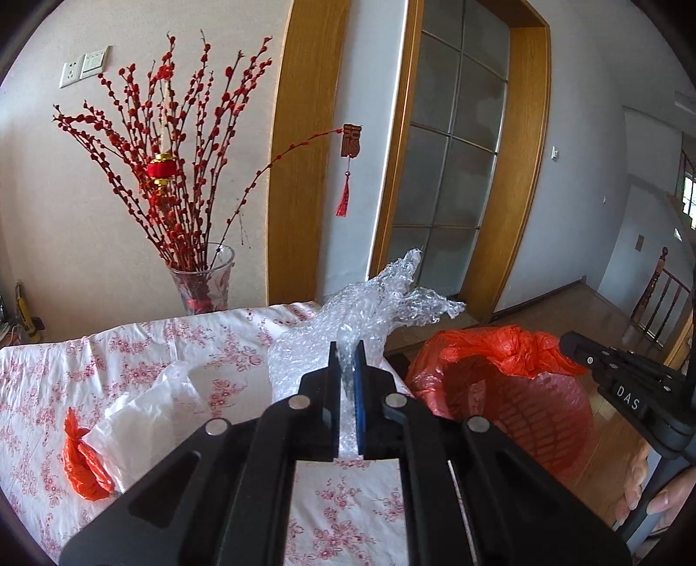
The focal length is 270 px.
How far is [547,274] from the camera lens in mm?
1815

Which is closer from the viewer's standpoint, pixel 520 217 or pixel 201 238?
pixel 201 238

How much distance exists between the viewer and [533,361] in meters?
0.175

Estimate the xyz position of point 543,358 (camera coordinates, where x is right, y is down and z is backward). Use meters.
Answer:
(0.164, 0.062, -0.171)

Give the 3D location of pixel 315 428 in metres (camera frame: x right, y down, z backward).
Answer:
(-0.009, 0.042, -0.069)

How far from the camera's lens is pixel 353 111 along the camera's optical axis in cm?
64.8

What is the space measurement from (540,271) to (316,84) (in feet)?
6.655

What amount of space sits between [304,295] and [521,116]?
1.519 metres

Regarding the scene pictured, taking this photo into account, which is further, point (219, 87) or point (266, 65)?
point (219, 87)

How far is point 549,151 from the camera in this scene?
1.093 metres

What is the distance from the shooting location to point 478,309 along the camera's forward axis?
5.321ft

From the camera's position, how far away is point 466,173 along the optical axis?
4.267ft

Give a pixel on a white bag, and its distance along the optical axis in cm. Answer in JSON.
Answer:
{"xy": [144, 414], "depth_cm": 16.4}

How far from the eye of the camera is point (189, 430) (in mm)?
198

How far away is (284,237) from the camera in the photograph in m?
0.750

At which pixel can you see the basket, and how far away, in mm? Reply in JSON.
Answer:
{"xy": [513, 392], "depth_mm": 388}

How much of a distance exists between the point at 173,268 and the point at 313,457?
451 mm

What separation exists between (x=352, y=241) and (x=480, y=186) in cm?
104.0

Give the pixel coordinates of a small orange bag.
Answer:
[83, 462]
